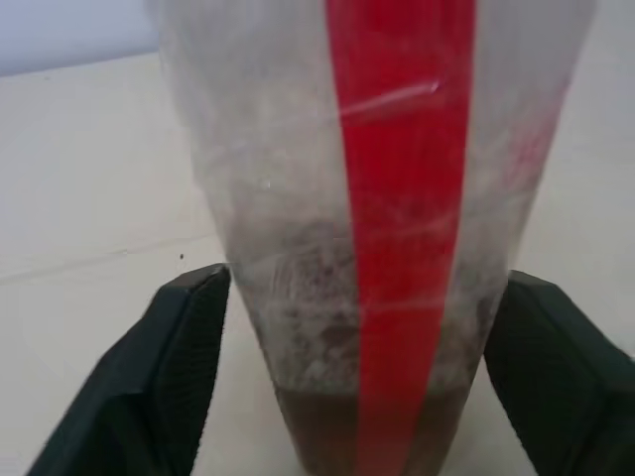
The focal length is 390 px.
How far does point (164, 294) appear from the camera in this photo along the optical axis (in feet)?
0.245

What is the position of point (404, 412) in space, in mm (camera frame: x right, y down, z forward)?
(16, 31, 71)

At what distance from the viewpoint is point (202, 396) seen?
0.075 metres

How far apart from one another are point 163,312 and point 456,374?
55 mm

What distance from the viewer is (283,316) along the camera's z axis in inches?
2.69

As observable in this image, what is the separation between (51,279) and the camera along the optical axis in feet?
0.616

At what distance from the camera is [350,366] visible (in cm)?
6.3

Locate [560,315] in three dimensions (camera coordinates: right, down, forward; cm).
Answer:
(4.3, 1.4, 6.9)

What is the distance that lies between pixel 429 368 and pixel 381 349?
0.010 metres

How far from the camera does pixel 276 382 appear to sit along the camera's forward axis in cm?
7.5

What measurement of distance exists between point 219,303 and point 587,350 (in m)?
0.071

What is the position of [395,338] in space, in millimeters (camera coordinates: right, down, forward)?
(12, 15, 60)

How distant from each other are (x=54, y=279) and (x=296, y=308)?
17.3 centimetres

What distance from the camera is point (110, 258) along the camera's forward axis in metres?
0.195

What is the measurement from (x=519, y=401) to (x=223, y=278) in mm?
67

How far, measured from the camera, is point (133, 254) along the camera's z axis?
195mm

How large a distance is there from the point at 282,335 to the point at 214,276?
26mm

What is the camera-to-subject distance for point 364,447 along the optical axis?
0.252 feet
